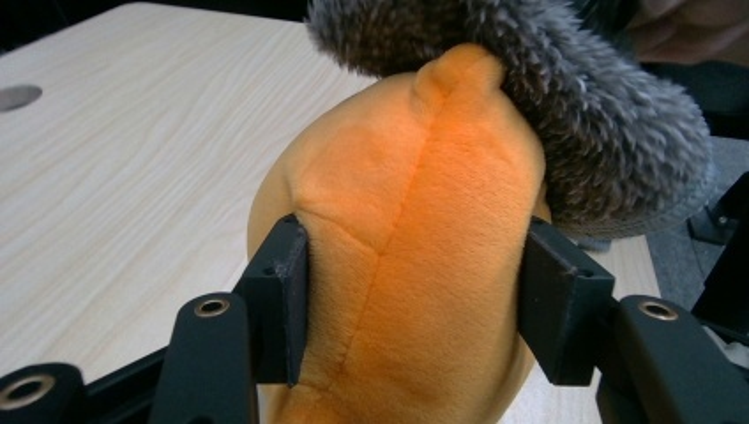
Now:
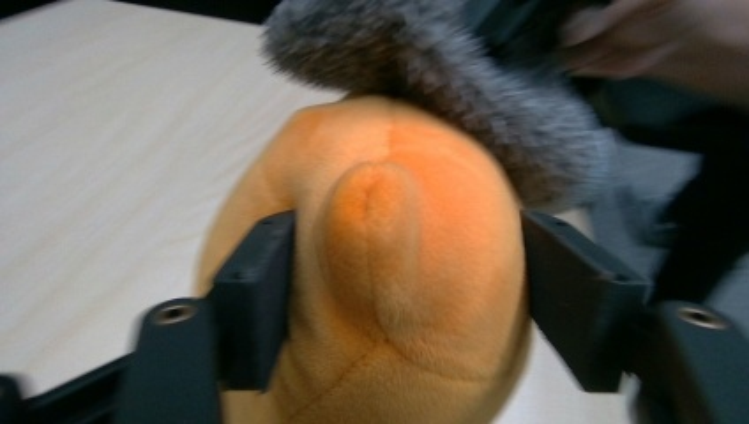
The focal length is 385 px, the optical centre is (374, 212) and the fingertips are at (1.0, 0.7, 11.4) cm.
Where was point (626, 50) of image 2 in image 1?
[694, 31]
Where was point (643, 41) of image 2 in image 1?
[716, 20]
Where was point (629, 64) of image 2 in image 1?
[691, 50]
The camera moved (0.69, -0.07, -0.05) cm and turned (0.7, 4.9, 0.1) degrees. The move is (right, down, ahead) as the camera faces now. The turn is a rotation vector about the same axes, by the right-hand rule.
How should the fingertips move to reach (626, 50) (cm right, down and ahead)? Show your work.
Match in image 1: (694, 31)
Lens distortion: small
Without the rotation = (694, 31) rotated by (-0.7, -4.9, -0.1) degrees = (640, 47)
Parallax in x = 640 - 626 = 14 px
Pixels from centre = 640 - 374 = 266 px
Depth = (focal length · move right - pixels from centre · move ahead) / parallax = (385 · 0.69 - 266 · (-0.05)) / 14 = (265.65 - (-13.3)) / 14 = 278.95 / 14 = 19.9 cm
Right of the camera ≈ 13.2 cm
Down from the camera ≈ -8.5 cm
Offset = (right, down, depth) - fingertips = (13.2, -8.5, 19.9) - (1.0, 0.7, 11.4) = (12.2, -9.2, 8.5) cm
Is that point where the fingertips would close? no
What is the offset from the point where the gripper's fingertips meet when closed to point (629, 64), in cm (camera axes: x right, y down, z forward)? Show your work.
Match in image 1: (691, 50)
Lens distortion: small
Without the rotation = (691, 50) rotated by (-0.7, -4.9, -0.1) degrees = (638, 65)
Parallax in x = 638 - 629 = 9 px, too small to triangulate
Estimated depth ≈ 20.5 cm
Right of the camera ≈ 13.8 cm
Down from the camera ≈ -8.0 cm
Offset = (right, down, depth) - fingertips = (13.8, -8.0, 20.5) - (1.0, 0.7, 11.4) = (12.8, -8.7, 9.1) cm
Is that point where the fingertips would close? no
